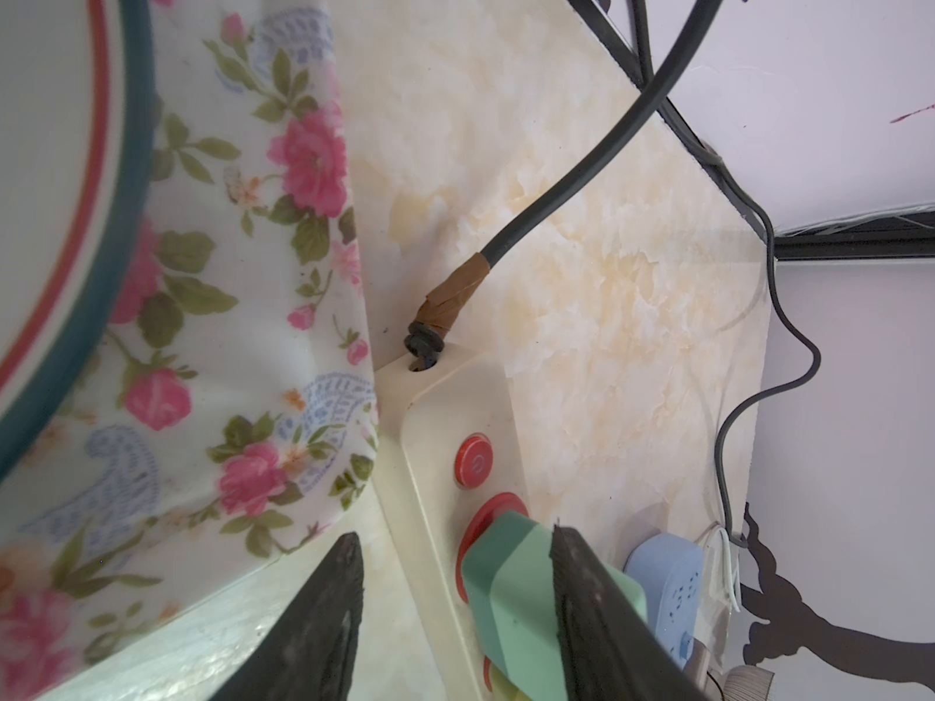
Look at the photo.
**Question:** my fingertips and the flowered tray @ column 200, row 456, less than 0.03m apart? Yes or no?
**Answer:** no

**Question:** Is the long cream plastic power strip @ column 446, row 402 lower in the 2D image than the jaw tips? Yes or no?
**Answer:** no

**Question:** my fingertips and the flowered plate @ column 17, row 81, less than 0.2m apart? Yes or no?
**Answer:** yes

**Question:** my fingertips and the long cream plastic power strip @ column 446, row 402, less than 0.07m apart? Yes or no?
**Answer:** yes

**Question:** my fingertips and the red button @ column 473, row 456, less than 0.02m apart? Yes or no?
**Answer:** no

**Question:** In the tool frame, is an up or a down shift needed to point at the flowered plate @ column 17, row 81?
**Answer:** up

